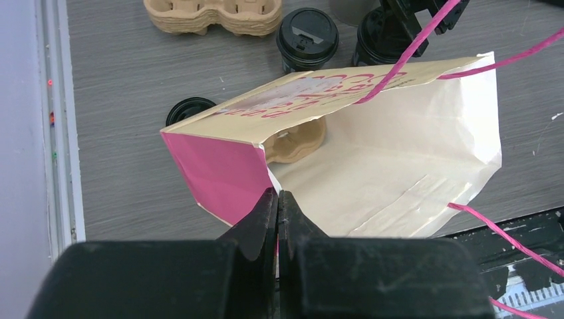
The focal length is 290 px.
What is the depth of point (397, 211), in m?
0.235
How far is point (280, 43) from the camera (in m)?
0.406
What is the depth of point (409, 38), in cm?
33.8
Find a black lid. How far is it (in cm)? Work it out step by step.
Pixel: (308, 32)
Edges: (279, 28), (337, 42)
Span in the image = sqrt((337 - 279)^2 + (42 - 28)^2) = 60 px
Actual span ≈ 8.4 cm
Depth = focal length * actual span / span in the image = 290 * 8.4 / 60 = 40.6 cm
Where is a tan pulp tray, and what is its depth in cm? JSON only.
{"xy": [249, 16], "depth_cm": 43.5}
